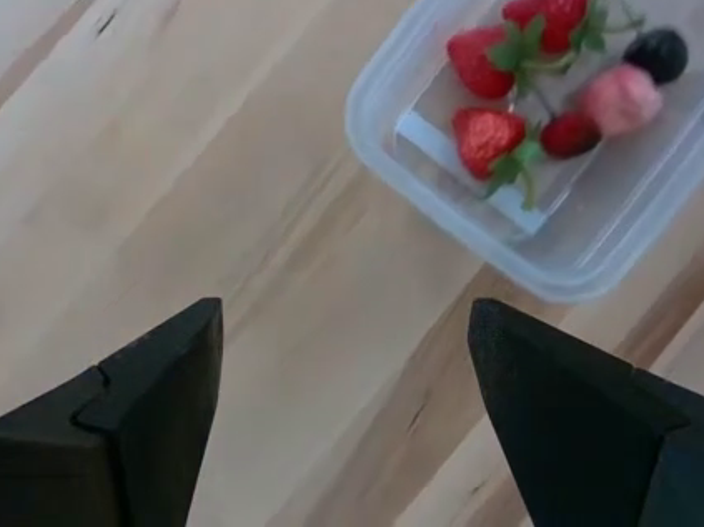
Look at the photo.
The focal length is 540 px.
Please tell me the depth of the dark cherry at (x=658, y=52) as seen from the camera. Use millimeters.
About 234mm from the camera.

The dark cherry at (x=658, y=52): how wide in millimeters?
About 25mm.

